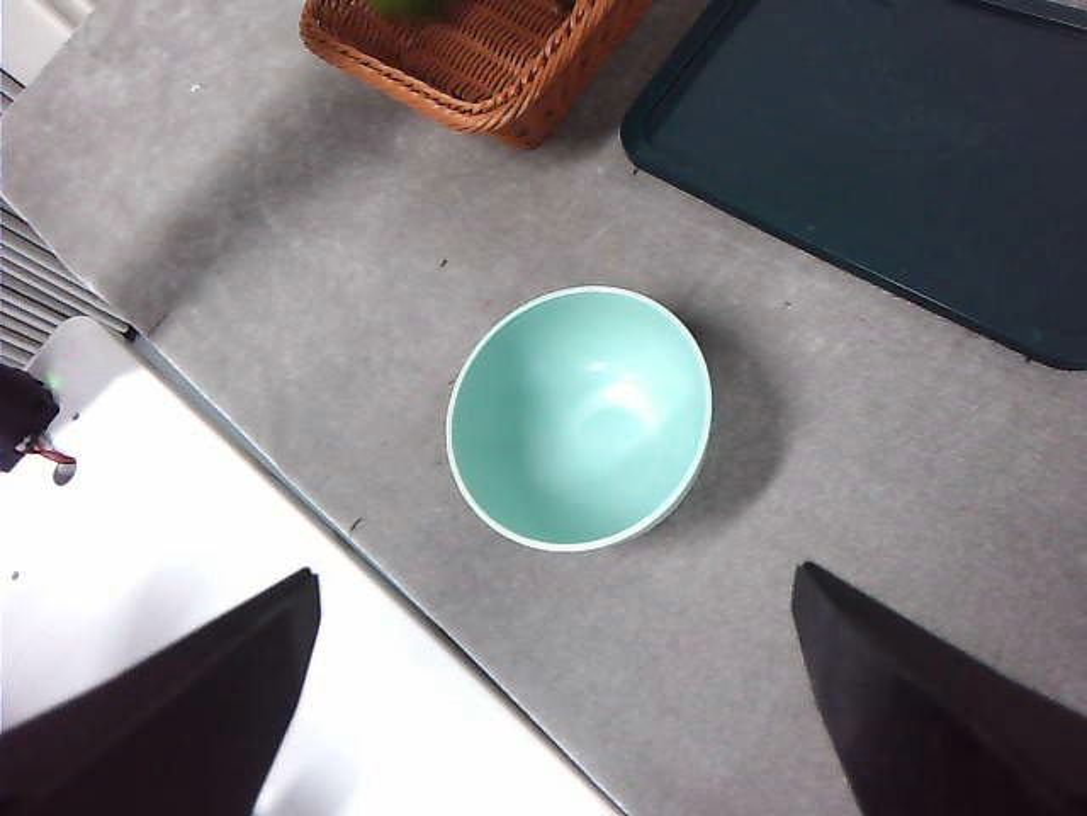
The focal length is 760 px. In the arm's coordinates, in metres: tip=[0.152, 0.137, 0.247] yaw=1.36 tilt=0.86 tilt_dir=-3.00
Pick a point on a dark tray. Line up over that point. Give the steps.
Dark tray: pixel (884, 143)
Where the gripper would land: (759, 691)
Error right in the picture ≈ 0.088 m
Error up in the picture ≈ 0.254 m
Picture right, in the arm's axes = (cos(yaw), sin(yaw)) = (cos(1.36), sin(1.36)) = (0.209, 0.978)
Picture up, in the arm's axes = (-sin(yaw), cos(yaw)) = (-0.978, 0.209)
Move = error right × picture right + error up × picture up = 0.088 × (0.209, 0.978) + 0.254 × (-0.978, 0.209) = (-0.230, 0.139) m
Target = tip + move = (0.152, 0.137) + (-0.230, 0.139) = (-0.078, 0.276) m
Distance to move = √((-0.230)² + 0.139²) = 0.269 m
Already lined up (within 0.02 m)? 0.269 ≥ 0.02, so no
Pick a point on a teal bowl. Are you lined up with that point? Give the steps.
Teal bowl: pixel (578, 417)
Where the gripper would land: (759, 691)
Error right in the picture ≈ -0.075 m
Error up in the picture ≈ 0.130 m
Picture right, in the arm's axes = (cos(yaw), sin(yaw)) = (cos(1.36), sin(1.36)) = (0.209, 0.978)
Picture up, in the arm's axes = (-sin(yaw), cos(yaw)) = (-0.978, 0.209)
Move = error right × picture right + error up × picture up = -0.075 × (0.209, 0.978) + 0.130 × (-0.978, 0.209) = (-0.143, -0.046) m
Target = tip + move = (0.152, 0.137) + (-0.143, -0.046) = (0.009, 0.091) m
Distance to move = √((-0.143)² + (-0.046)²) = 0.150 m
Lined up (within 0.02 m)? 0.150 ≥ 0.02, so no
